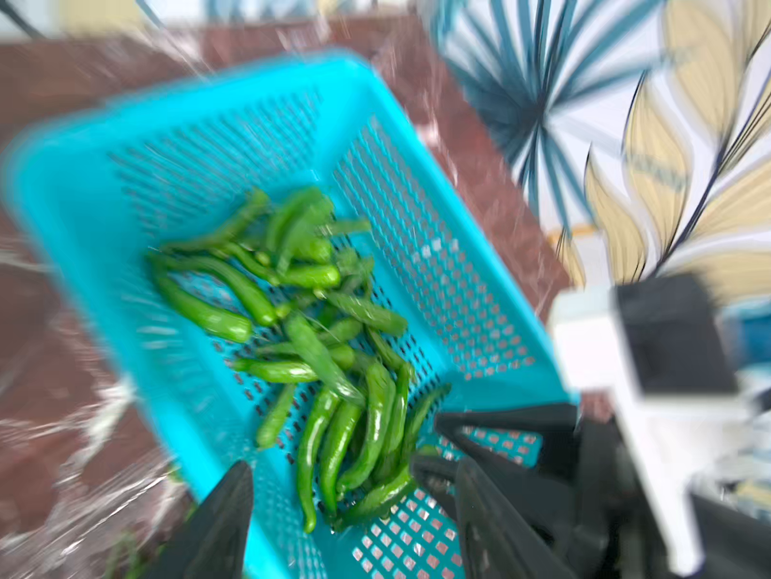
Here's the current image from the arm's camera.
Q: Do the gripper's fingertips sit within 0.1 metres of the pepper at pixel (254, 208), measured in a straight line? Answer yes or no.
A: no
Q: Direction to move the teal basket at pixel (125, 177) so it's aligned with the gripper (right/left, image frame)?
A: right
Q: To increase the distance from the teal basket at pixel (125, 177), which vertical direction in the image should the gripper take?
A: down
